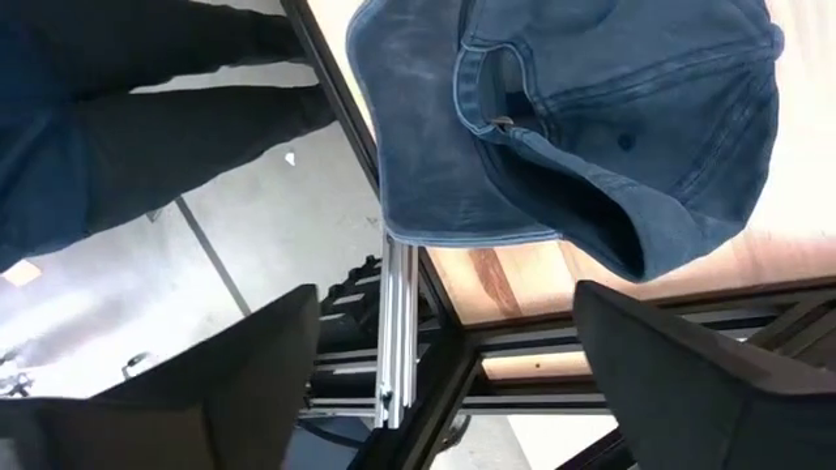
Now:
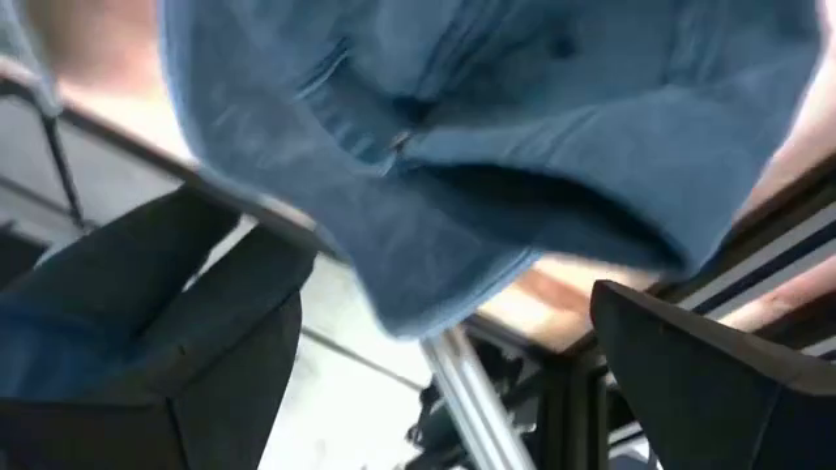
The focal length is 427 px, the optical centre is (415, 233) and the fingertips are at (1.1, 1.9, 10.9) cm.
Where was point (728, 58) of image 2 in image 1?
[703, 205]
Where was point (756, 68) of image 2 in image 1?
[714, 218]
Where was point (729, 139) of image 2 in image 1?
[689, 238]
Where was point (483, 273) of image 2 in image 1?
[510, 229]
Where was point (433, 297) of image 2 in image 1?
[455, 226]
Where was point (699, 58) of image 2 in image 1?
[690, 197]
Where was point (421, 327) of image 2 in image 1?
[436, 238]
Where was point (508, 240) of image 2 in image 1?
[538, 220]
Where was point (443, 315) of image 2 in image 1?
[461, 239]
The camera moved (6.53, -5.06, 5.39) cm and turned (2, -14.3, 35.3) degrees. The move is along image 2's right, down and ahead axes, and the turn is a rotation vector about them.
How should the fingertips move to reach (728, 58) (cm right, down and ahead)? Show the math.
Match in image 1: (703, 205)
Lens distortion: small
Corrected for the turn = (703, 205) rotated by (-2, 14.3, -35.3) degrees = (795, -17)
Disparity in y = -17 - 58 = -75 px
Pixels from centre = -17 - 233 = -250 px
Depth = (focal length * move down - pixels from centre * move ahead) / disparity = (427 * (-5.06) - (-250) * 5.39) / (-75) = (-2160.62 - (-1347.5)) / (-75) = -813.12 / (-75) = 10.8 cm
Right of the camera = (x - centre x) * depth / focal length = (728 - 415) * 10.8 / 427 = 7.9 cm
Down from the camera = (y - centre y) * depth / focal length = (58 - 233) * 10.8 / 427 = -4.4 cm
From the fingertips = (right, down, depth) - fingertips = (7.9, -4.4, 10.8) - (1.1, 1.9, 10.9) = (6.8, -6.3, -0.1) cm
If I closed now, would that point be between the fingertips? no
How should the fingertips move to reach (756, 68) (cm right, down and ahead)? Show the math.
Match in image 1: (714, 218)
Lens distortion: small
Corrected for the turn = (714, 218) rotated by (-2, 14.3, -35.3) degrees = (818, -14)
Disparity in y = -14 - 68 = -82 px
Pixels from centre = -14 - 233 = -247 px
Depth = (focal length * move down - pixels from centre * move ahead) / disparity = (427 * (-5.06) - (-247) * 5.39) / (-82) = (-2160.62 - (-1331.33)) / (-82) = -829.29 / (-82) = 10.1 cm
Right of the camera ≈ 8.2 cm
Down from the camera ≈ -4.0 cm
From the fingertips = (right, down, depth) - fingertips = (8.2, -4.0, 10.1) - (1.1, 1.9, 10.9) = (7.1, -5.9, -0.8) cm
If I closed now, would that point be between the fingertips? no
